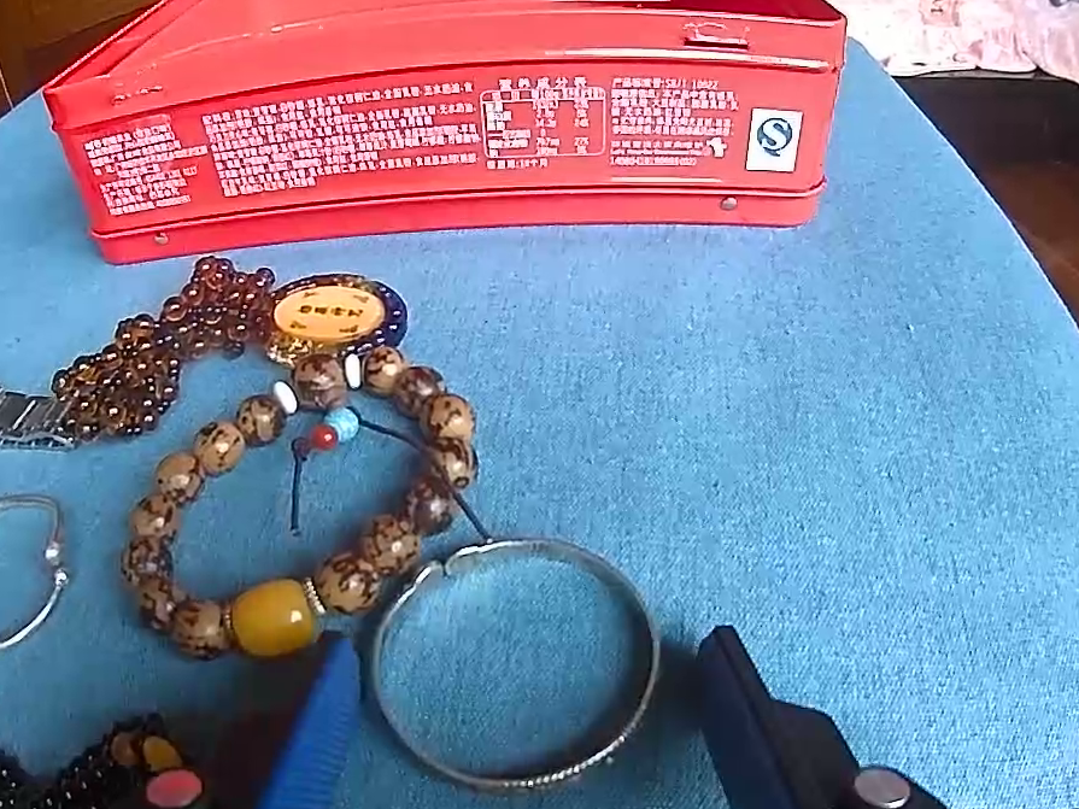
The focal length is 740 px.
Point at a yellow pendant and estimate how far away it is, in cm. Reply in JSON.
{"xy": [274, 621], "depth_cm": 12.2}
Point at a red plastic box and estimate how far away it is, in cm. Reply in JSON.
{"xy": [468, 71], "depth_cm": 17.8}
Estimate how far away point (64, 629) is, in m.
0.131
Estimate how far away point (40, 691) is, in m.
0.122
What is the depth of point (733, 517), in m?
0.144
